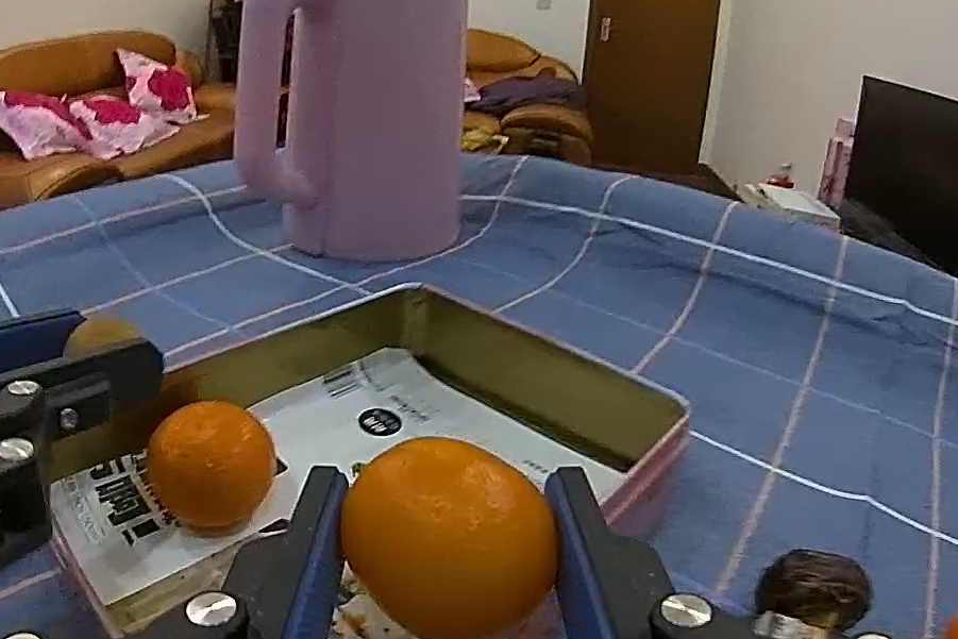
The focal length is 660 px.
Operator: Is the 5 cm finger gap wide enough to fit the orange at pixel (448, 536)?
Options: Yes | No
Robot: Yes
Operator: which direction in depth does the tray at pixel (590, 406) travel to get to the orange at pixel (448, 536): farther from the camera or closer to it?
Options: farther | closer
Robot: closer
